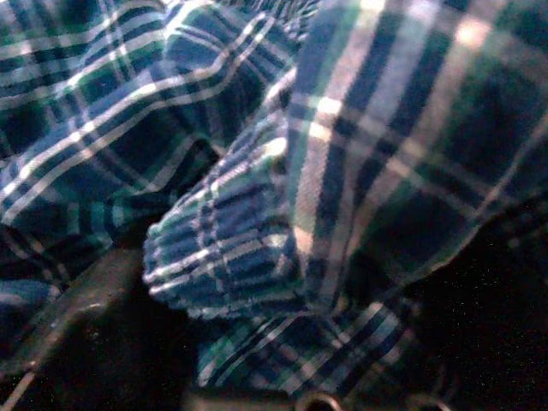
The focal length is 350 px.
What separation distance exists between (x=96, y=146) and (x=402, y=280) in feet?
0.201

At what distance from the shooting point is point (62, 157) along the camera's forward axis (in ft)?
0.214

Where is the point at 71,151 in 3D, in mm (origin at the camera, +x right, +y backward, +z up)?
(-38, -65, 10)

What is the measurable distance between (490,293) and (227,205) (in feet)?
0.168

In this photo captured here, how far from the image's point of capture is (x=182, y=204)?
6.0 cm

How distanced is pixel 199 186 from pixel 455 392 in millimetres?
63

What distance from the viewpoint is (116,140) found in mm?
65

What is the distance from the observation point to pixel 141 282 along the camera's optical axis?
6.2 cm

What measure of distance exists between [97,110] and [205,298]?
0.040 meters

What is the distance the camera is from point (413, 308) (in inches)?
3.18

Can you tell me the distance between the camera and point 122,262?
0.063 m

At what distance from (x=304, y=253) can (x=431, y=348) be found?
4.9 cm

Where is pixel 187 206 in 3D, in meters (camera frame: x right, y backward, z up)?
(-0.015, -0.062, -0.001)

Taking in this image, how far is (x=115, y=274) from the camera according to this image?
0.201ft

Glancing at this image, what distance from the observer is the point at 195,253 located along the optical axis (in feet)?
0.200

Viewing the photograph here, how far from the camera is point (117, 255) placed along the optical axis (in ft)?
0.211

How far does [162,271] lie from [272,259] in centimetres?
1.9

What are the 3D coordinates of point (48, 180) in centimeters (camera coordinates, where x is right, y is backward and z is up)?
(-4.3, -6.6, 0.4)
